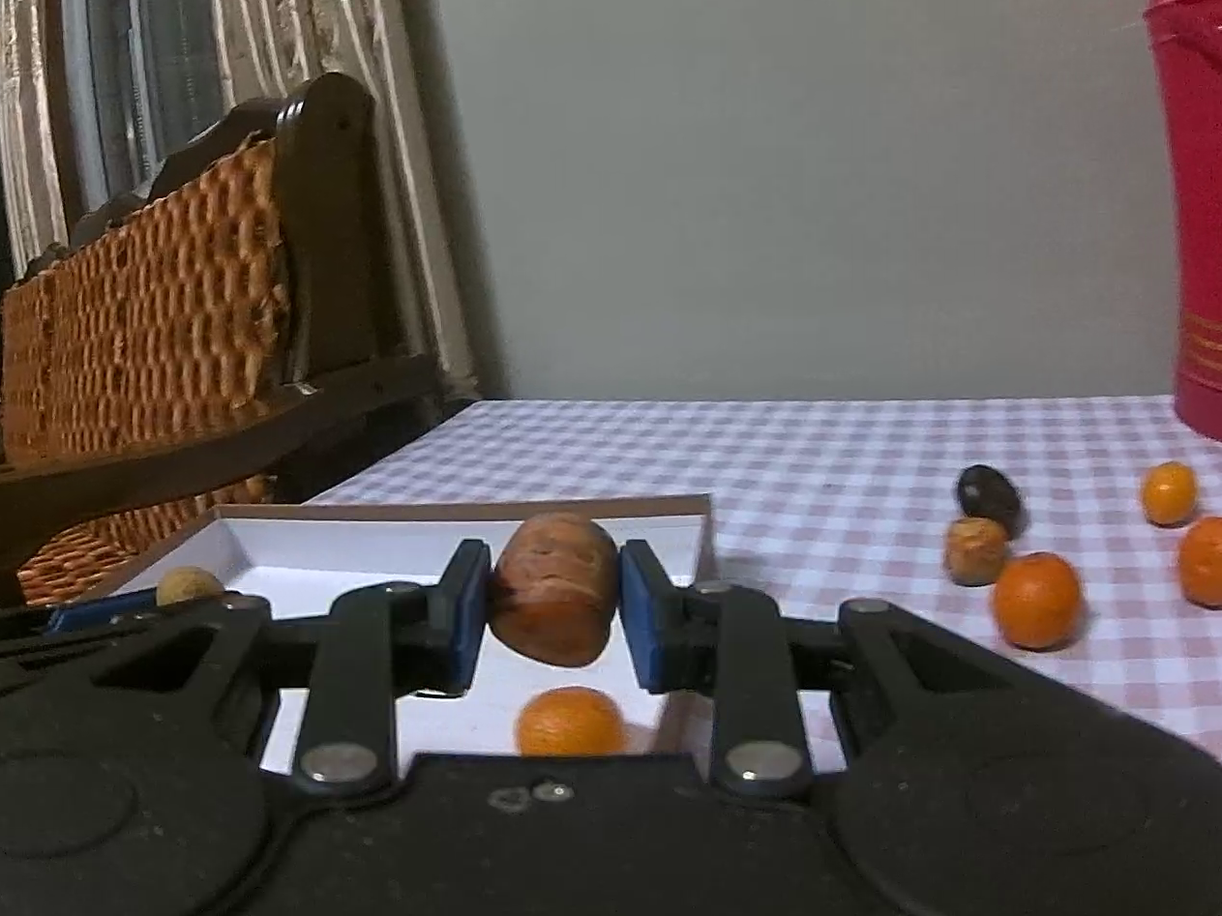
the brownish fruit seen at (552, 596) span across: 23 millimeters
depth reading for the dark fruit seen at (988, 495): 307 millimeters
